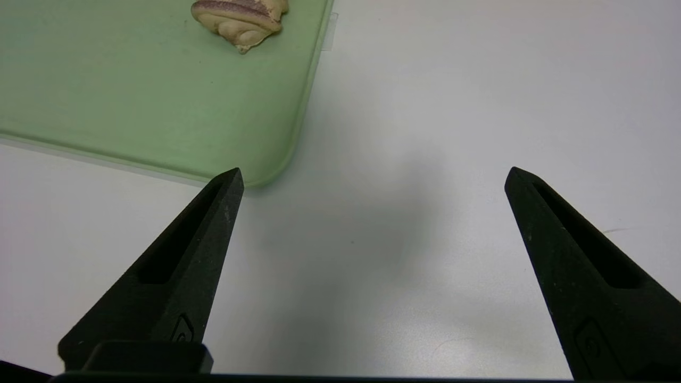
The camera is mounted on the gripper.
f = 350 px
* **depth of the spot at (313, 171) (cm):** 23
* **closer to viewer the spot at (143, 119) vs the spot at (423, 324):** spot at (423, 324)
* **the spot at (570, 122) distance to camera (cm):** 22
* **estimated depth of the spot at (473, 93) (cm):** 23
